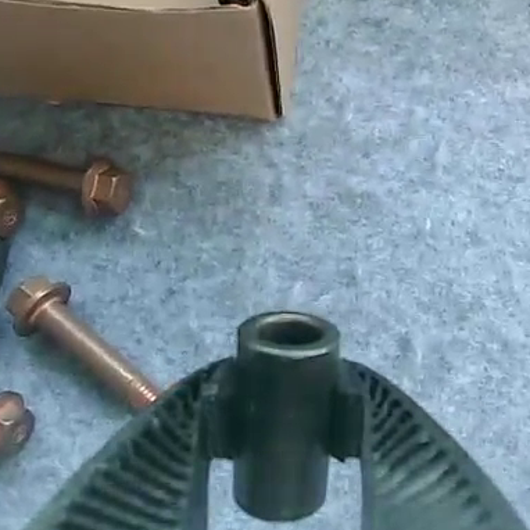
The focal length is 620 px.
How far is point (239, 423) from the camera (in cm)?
11.3
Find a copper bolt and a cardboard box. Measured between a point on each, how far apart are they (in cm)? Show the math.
Copper bolt: pixel (38, 303), depth ≈ 19.0 cm
Cardboard box: pixel (140, 18), depth ≈ 17.0 cm
Difference across the image ≈ 8.7 cm
Depth difference = 19.0 − 17.0 = 2.0 cm
Distance = √(difference across the image² + depth difference²) = √(8.7² + 2.0²) = 8.9 cm
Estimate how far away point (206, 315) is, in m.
0.21
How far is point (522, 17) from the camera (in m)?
0.24
